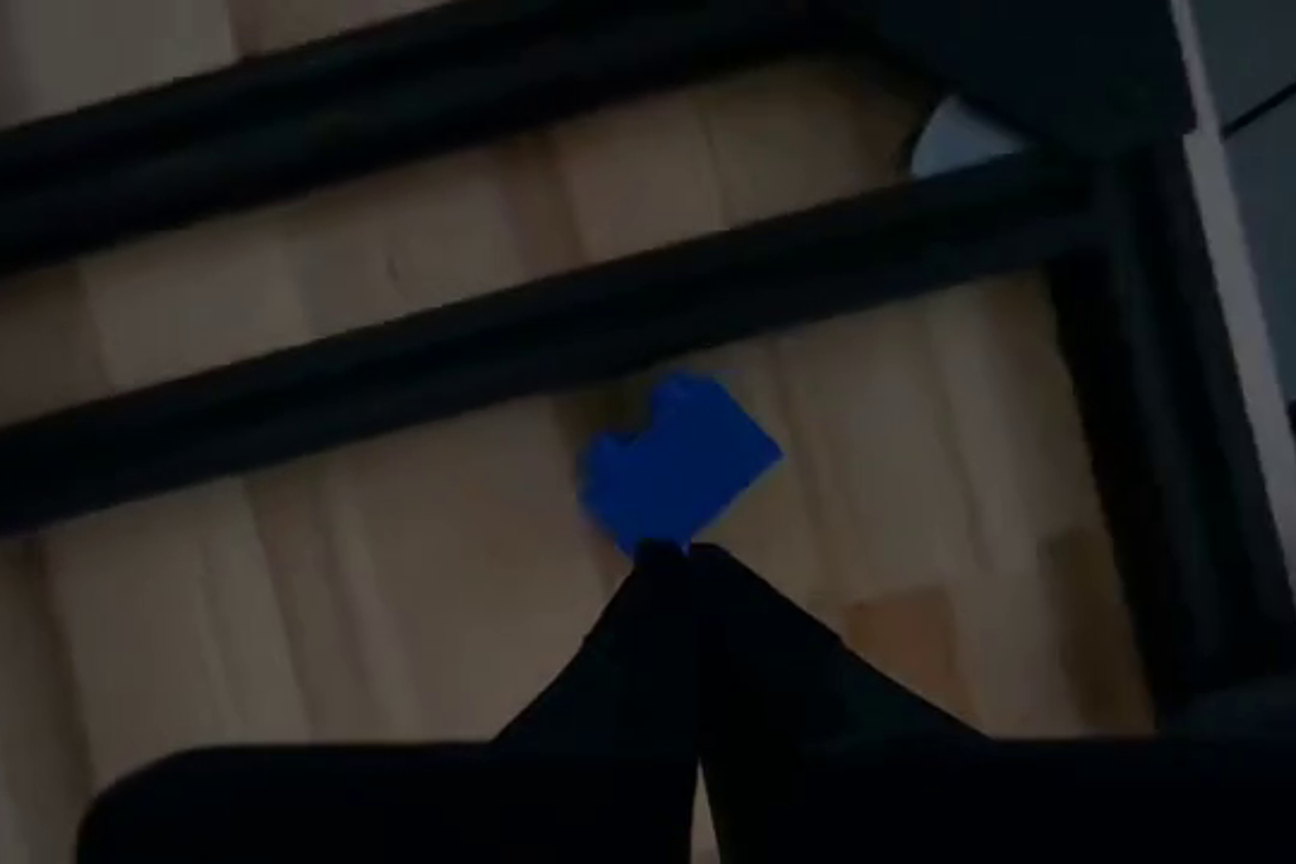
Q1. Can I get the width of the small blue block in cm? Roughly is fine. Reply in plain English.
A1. The small blue block has a width of 2 centimetres.

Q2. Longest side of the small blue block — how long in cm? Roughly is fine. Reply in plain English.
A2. Based on the photo, the length of the small blue block is estimated at 3 centimetres.

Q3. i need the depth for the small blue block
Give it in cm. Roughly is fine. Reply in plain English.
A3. From the lens, the small blue block is about 14 centimetres away.

